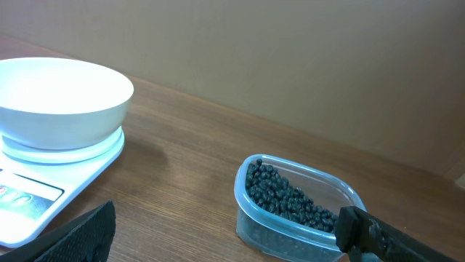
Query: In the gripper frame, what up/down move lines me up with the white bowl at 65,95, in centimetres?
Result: Down: 2.8 centimetres.
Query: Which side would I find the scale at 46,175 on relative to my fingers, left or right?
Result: Left.
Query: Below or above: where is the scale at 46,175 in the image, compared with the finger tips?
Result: Above.
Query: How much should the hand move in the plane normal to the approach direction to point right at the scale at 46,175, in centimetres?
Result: Left: 20.9 centimetres; down: 8.5 centimetres.
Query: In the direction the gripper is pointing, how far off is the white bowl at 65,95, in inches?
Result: 10.7 inches.
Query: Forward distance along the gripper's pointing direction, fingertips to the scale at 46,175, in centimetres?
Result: 14.6 centimetres.
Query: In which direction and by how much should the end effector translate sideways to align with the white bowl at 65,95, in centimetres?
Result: Left: 25.3 centimetres.
